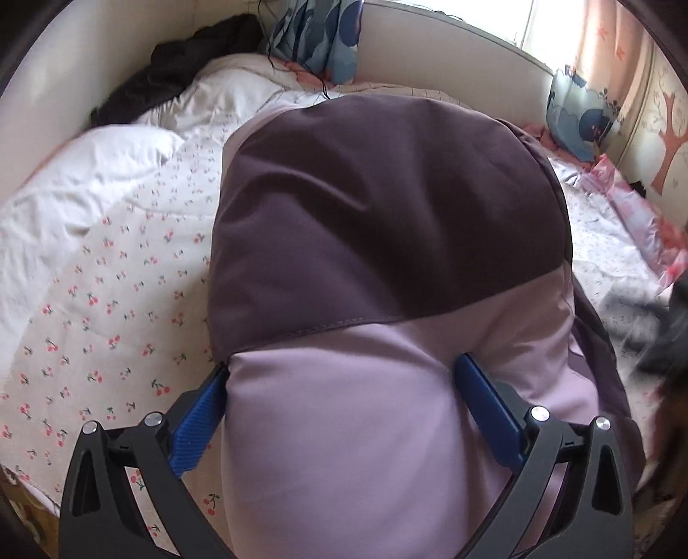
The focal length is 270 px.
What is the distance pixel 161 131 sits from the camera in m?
0.393

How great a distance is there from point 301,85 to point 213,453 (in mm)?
935

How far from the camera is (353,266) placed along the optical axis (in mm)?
106

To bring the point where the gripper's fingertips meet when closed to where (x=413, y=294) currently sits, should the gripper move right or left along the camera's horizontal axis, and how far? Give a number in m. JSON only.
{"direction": "right", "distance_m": 0.029}

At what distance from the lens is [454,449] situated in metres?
0.086

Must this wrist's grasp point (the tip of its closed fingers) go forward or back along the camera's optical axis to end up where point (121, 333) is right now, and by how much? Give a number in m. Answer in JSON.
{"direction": "forward", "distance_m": 0.052}

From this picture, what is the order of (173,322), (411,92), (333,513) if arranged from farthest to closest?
(411,92), (173,322), (333,513)

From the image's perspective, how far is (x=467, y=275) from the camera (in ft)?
0.356

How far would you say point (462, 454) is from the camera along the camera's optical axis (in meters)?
0.085

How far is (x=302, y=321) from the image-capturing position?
0.320ft

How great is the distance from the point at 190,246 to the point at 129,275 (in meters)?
0.085

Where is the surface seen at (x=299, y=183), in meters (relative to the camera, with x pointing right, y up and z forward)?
(-0.019, 0.044, 0.107)

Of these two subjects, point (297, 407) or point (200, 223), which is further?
point (200, 223)

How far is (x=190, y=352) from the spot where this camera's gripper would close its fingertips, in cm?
14.2

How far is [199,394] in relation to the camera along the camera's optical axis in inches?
3.12

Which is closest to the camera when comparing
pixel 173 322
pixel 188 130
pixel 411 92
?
pixel 173 322

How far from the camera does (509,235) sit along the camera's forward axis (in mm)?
106

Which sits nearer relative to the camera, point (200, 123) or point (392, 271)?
point (392, 271)

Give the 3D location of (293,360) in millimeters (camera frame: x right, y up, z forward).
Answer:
(-18, -27, 92)

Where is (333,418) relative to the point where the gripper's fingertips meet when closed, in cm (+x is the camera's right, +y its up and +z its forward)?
(-0.4, -1.0, -4.7)

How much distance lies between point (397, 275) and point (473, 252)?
0.037 metres

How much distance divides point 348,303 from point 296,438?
0.176 ft

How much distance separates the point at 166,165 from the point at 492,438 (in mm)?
571

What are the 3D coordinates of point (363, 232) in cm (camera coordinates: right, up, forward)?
(0.8, 2.2, 10.6)

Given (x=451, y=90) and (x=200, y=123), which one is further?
(x=451, y=90)

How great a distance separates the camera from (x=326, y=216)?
0.107 metres

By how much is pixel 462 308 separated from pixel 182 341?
8.36 inches
